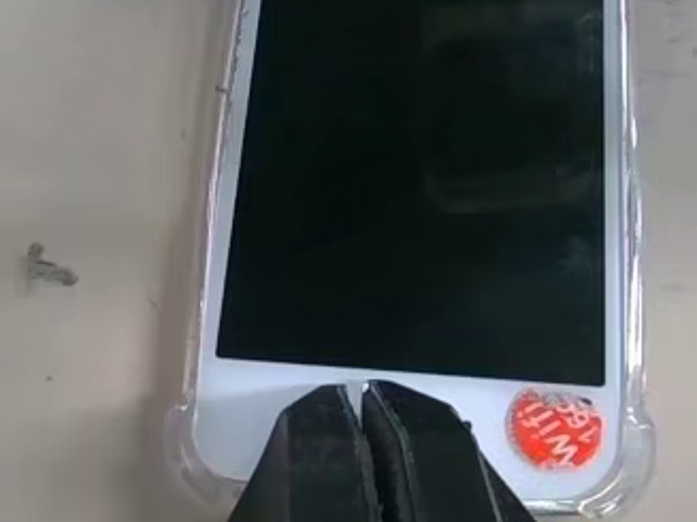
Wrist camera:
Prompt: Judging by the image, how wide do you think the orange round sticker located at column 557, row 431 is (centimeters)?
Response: 1.4

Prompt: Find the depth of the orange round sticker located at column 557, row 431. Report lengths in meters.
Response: 0.111

